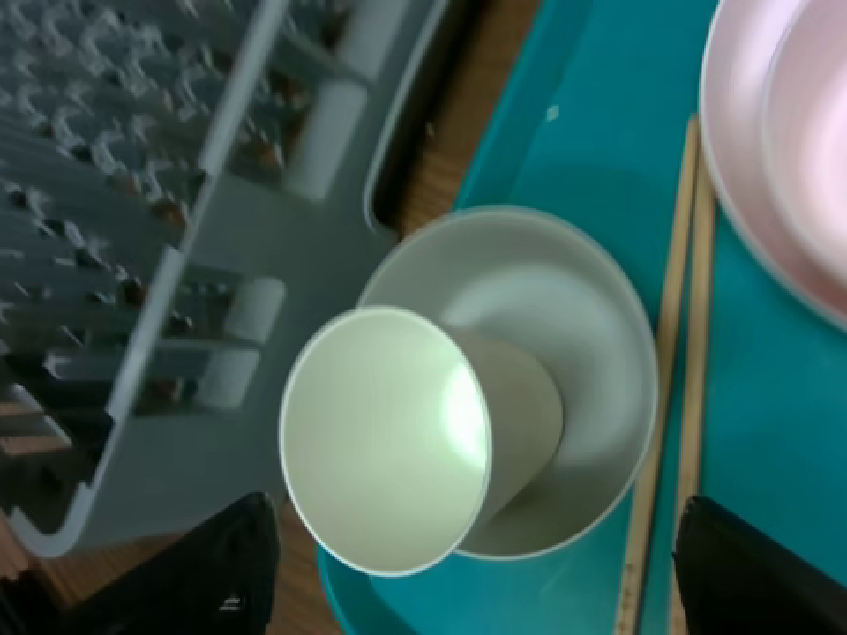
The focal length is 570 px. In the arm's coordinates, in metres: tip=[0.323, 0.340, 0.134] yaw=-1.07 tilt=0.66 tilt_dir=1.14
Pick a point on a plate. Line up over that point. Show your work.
Plate: pixel (498, 272)
Spot straight below the gripper: (619, 439)
Error right in the picture ≈ -0.050 m
Error up in the picture ≈ 0.065 m
Picture right, in the arm's axes = (cos(yaw), sin(yaw)) = (cos(-1.07), sin(-1.07)) = (0.480, -0.877)
Picture up, in the arm's axes = (-sin(yaw), cos(yaw)) = (0.877, 0.480)
Move = error right × picture right + error up × picture up = -0.050 × (0.480, -0.877) + 0.065 × (0.877, 0.480) = (0.033, 0.075) m
Target = tip + move = (0.323, 0.340) + (0.033, 0.075) = (0.356, 0.415) m
Distance to move = √(0.033² + 0.075²) = 0.082 m
Lined up to begin with (within 0.02 m)? 0.082 ≥ 0.02, so no
